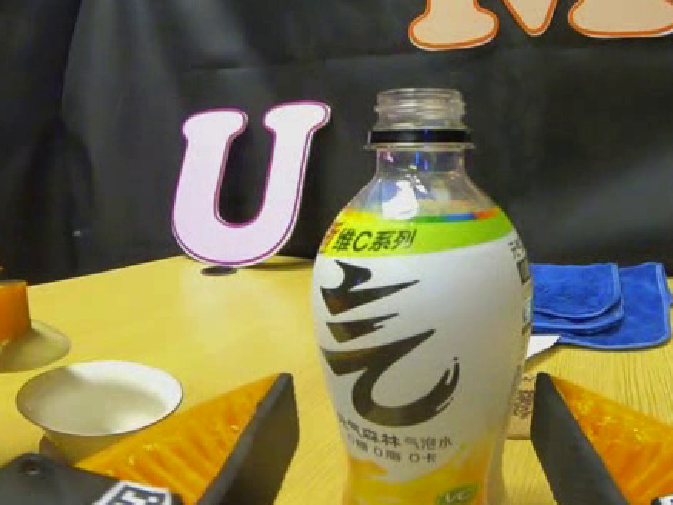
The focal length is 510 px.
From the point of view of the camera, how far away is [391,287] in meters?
0.12

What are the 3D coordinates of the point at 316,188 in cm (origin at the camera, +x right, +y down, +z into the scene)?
(-3.0, -10.5, 72.2)

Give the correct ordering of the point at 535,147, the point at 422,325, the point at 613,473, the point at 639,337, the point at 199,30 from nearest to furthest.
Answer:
the point at 613,473 < the point at 422,325 < the point at 639,337 < the point at 535,147 < the point at 199,30

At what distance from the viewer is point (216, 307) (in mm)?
552

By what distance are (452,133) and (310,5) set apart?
64.7 centimetres

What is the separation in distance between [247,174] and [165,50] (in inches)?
12.05

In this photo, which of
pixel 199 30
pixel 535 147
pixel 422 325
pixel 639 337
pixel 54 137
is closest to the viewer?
pixel 422 325

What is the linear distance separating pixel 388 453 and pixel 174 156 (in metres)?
0.77

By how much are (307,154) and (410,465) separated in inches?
24.07

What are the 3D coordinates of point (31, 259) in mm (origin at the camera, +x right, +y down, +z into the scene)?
(-629, 47, 876)

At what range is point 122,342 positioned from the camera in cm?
43.6

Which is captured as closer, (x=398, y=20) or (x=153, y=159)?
(x=398, y=20)

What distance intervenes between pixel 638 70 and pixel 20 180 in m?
1.09

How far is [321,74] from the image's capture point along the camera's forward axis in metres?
0.67

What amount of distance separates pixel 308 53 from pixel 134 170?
0.41 meters

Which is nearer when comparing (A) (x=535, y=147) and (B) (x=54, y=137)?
(A) (x=535, y=147)

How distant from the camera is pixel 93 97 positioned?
33.41 inches

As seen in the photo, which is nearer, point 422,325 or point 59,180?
point 422,325

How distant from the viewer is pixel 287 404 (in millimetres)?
153

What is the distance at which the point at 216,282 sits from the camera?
65.0 centimetres

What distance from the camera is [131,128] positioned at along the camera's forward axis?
32.49 inches

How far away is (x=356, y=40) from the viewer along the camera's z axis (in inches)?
25.09

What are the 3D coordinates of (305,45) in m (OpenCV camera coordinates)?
(-0.056, -0.344, 0.673)
